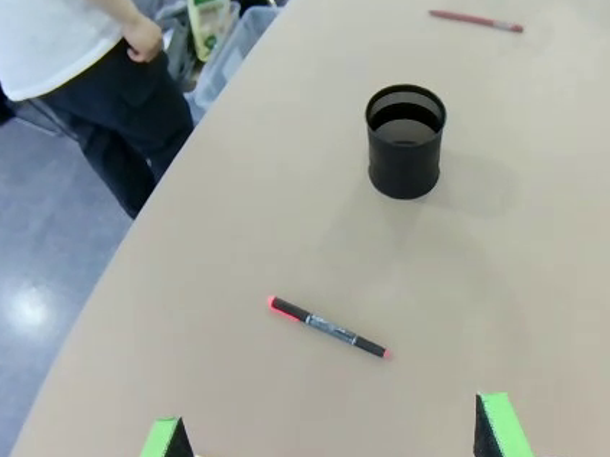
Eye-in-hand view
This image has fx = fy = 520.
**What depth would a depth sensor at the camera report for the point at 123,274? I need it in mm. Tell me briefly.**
That's 592 mm.

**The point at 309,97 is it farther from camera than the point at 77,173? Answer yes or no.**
No

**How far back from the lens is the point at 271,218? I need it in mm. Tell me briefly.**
About 597 mm.

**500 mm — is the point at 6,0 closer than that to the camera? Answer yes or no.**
No

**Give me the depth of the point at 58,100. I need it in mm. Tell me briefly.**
Depth: 1044 mm.

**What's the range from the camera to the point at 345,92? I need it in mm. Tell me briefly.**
The camera is 673 mm from the point at 345,92.

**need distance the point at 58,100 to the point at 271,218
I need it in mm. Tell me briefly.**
The distance is about 728 mm.

